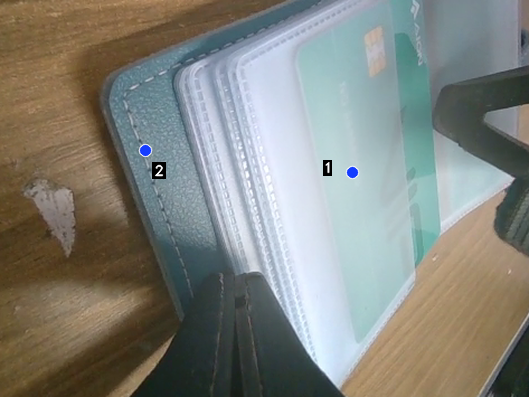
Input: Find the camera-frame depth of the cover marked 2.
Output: 7.8 centimetres
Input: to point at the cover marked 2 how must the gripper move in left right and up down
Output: left 1.6 centimetres, up 3.7 centimetres
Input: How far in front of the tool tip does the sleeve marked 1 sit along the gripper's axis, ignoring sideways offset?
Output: 2.2 centimetres
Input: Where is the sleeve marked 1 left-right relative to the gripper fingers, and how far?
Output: right 2.8 centimetres
